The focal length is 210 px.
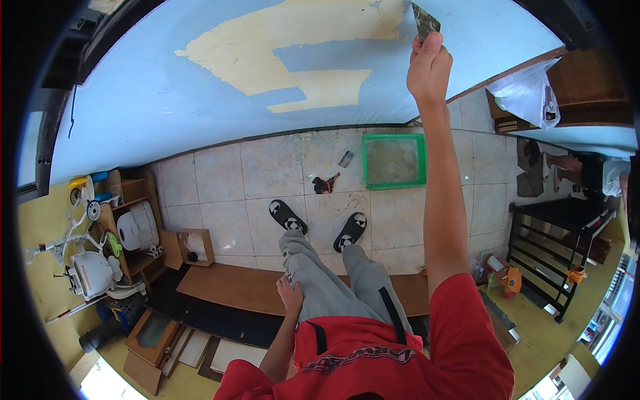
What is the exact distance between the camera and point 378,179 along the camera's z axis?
48.03 inches

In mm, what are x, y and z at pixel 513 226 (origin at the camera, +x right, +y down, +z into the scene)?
(1681, 226, 1317)

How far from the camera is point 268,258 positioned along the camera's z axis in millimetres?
1374

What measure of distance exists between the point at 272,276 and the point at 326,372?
127.3cm

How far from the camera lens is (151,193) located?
1.29 meters

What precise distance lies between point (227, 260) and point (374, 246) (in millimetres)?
1113

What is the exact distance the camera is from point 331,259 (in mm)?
1386

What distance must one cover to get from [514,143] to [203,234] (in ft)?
8.78

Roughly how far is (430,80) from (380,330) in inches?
21.12

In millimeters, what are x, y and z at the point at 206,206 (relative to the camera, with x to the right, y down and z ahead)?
(-929, 37, 1325)

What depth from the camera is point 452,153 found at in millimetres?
257

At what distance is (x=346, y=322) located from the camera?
18.05 inches

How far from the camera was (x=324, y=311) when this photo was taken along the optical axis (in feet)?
1.78

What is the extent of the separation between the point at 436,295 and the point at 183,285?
1.62 metres

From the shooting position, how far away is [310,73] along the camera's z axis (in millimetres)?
403

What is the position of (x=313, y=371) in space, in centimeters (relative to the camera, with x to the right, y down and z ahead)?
(-2.7, 25.1, 22.4)

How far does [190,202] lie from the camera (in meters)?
1.33

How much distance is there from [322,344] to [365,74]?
648 mm
